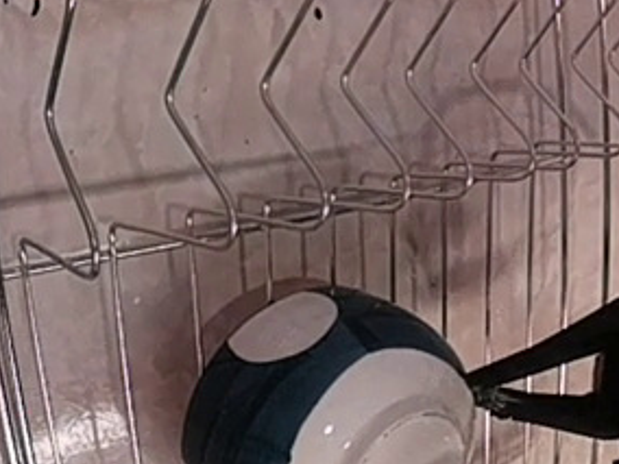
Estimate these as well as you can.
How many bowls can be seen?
There is one bowl.
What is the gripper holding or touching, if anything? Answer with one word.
Bowl
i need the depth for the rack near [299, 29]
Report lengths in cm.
31.1
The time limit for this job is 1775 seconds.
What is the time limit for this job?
The time limit is 1775 seconds.
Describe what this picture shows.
A black gripper is at the edge of a dark blue and white bowl in a metal wire rack.
